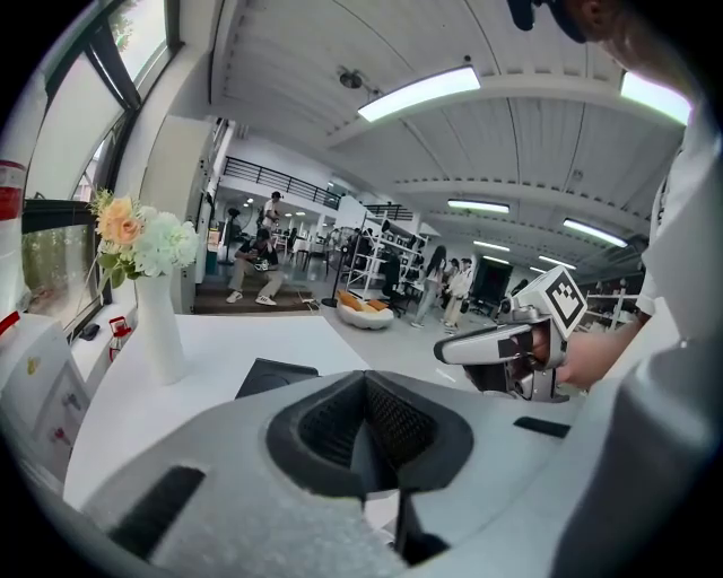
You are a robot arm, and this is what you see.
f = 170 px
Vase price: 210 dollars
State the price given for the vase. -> The vase's price is 210 dollars.
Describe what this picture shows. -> A fisheye view from a gripper shows a white table with a vase of flowers by a window, a person's arm with a handheld device on the right, and several people in a large indoor space behind.
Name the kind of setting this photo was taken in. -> A large indoor workspace
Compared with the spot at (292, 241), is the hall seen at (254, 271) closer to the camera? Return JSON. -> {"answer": true}
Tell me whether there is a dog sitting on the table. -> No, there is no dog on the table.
